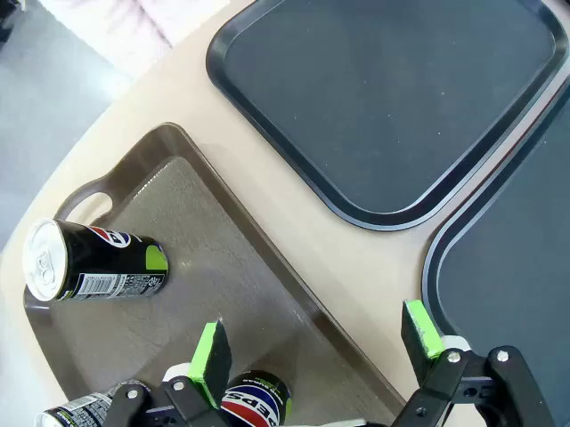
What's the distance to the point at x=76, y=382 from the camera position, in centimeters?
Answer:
It's 26.6 centimeters away.
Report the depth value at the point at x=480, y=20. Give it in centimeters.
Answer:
Maybe 23.8 centimeters.
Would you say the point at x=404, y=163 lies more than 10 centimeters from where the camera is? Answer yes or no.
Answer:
Yes.
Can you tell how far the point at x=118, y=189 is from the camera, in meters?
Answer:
Depth: 0.280 meters.
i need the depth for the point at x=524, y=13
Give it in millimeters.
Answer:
227 millimeters or so.
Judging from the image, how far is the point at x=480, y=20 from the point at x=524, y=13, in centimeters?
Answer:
6.9 centimeters
